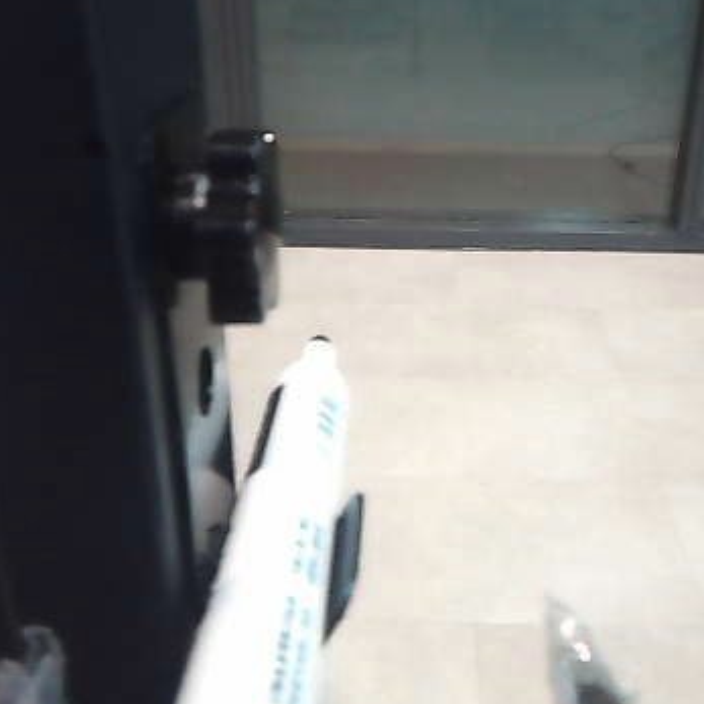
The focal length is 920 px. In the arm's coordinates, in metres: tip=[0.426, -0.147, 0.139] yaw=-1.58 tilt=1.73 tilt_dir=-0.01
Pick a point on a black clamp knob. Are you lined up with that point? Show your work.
Black clamp knob: at (230, 214)
Spot straight below the gripper: (307, 692)
Gap right in the image ≈ -0.009 m
Gap up in the image ≈ 0.016 m
Image right, in the arm's axes = (cos(yaw), sin(yaw)) = (cos(-1.58), sin(-1.58)) = (-0.009, -1.000)
Image up, in the arm's axes = (-sin(yaw), cos(yaw)) = (1.000, -0.009)
Move = gap right × image right + gap up × image up = -0.009 × (-0.009, -1.000) + 0.016 × (1.000, -0.009) = (0.016, 0.009) m
Goal = tip + move = (0.426, -0.147) + (0.016, 0.009) = (0.442, -0.138) m
Length of the move = √(0.016² + 0.009²) = 0.018 m
Lined up (within 0.02 m)? 0.018 < 0.02, so yes
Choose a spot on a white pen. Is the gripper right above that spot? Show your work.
White pen: at (283, 571)
Spot straight below the gripper: (307, 692)
Gap right in the image ≈ -0.005 m
Gap up in the image ≈ 0.018 m
Image right, in the arm's axes = (cos(yaw), sin(yaw)) = (cos(-1.58), sin(-1.58)) = (-0.009, -1.000)
Image up, in the arm's axes = (-sin(yaw), cos(yaw)) = (1.000, -0.009)
Move = gap right × image right + gap up × image up = -0.005 × (-0.009, -1.000) + 0.018 × (1.000, -0.009) = (0.018, 0.005) m
Goal = tip + move = (0.426, -0.147) + (0.018, 0.005) = (0.444, -0.142) m
Length of the move = √(0.018² + 0.005²) = 0.019 m
Lined up (within 0.02 m)? 0.019 < 0.02, so yes
